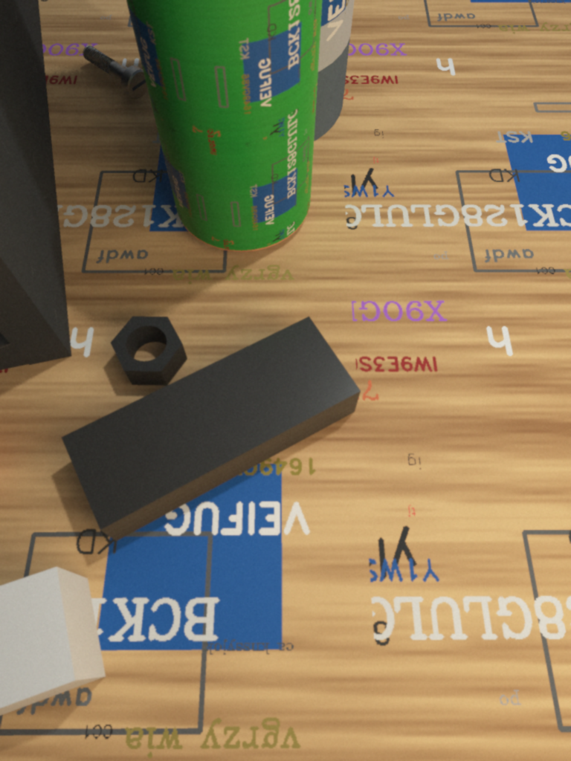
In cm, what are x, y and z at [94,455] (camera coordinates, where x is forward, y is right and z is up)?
(20.2, -6.8, -2.7)

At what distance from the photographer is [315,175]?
0.949 feet

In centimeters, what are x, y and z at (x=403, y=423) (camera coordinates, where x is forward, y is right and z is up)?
(22.9, 4.8, -1.8)

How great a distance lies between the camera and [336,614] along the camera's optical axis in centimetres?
19.8

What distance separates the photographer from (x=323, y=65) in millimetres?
263

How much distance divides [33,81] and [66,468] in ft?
0.666

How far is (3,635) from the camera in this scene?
6.57 inches

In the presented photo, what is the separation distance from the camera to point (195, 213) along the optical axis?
0.815 feet

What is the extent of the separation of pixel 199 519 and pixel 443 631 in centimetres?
9.6

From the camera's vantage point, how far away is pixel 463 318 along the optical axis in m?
0.252

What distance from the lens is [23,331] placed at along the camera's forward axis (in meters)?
0.219

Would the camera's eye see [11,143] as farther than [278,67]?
Yes

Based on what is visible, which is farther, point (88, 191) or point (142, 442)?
point (88, 191)

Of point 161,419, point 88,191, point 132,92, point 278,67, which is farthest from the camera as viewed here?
point 132,92

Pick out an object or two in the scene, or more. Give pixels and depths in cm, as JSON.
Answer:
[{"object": "block", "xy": [209, 427], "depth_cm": 20.6}, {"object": "bolt", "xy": [114, 69], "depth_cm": 30.9}]

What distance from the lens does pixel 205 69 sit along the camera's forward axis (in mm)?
181

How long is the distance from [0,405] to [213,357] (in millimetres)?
90

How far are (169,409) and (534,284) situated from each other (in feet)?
0.573
